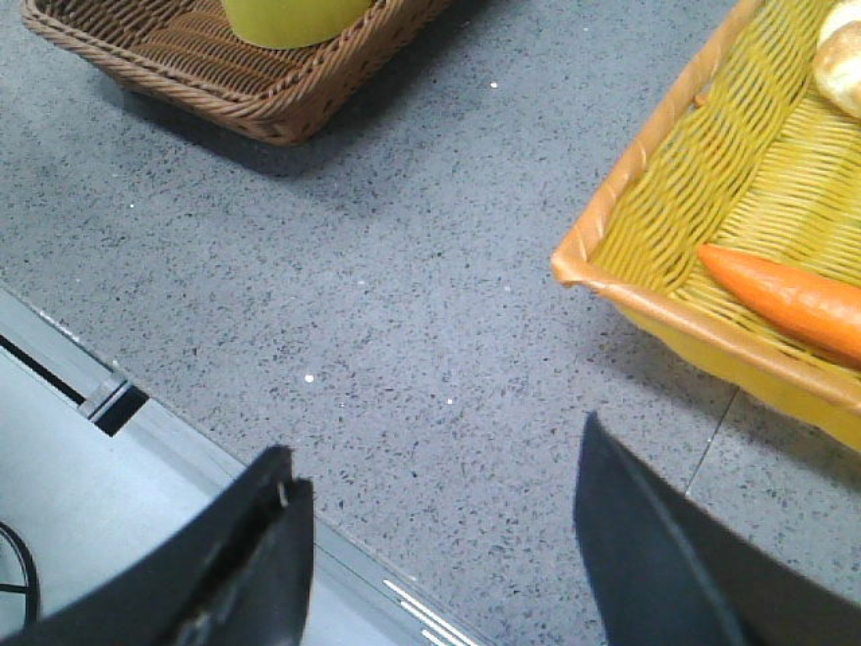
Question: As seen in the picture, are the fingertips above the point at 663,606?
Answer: yes

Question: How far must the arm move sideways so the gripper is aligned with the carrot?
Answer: 15.8 centimeters right

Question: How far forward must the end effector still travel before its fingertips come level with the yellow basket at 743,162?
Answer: 26.3 centimeters

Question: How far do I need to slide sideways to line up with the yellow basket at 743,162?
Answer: 16.4 centimeters right

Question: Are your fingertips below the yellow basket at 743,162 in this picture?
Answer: yes

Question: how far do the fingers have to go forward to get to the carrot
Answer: 16.5 centimeters

